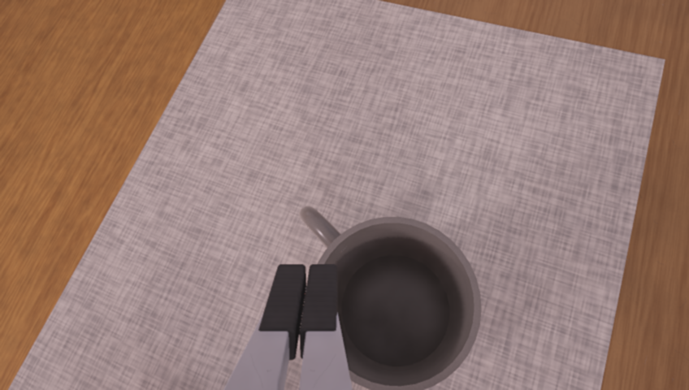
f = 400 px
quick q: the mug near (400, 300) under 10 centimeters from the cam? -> No.
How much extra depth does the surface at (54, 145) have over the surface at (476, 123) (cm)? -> 109.8 centimeters.
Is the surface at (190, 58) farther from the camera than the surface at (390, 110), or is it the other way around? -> The surface at (190, 58).
